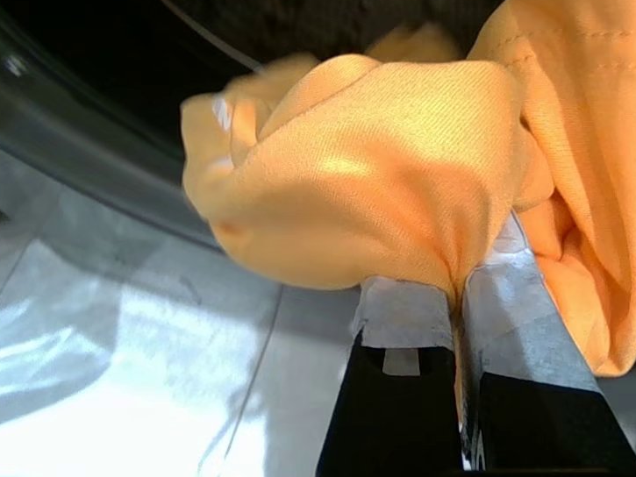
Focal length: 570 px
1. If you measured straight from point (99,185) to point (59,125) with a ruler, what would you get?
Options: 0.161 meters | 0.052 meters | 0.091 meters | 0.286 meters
0.052 meters
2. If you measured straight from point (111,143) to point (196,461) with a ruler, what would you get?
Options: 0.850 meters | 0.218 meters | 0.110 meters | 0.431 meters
0.431 meters
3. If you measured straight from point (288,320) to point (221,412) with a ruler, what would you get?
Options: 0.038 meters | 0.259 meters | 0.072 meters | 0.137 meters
0.137 meters
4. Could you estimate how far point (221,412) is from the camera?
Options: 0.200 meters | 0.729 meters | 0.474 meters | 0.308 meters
0.729 meters
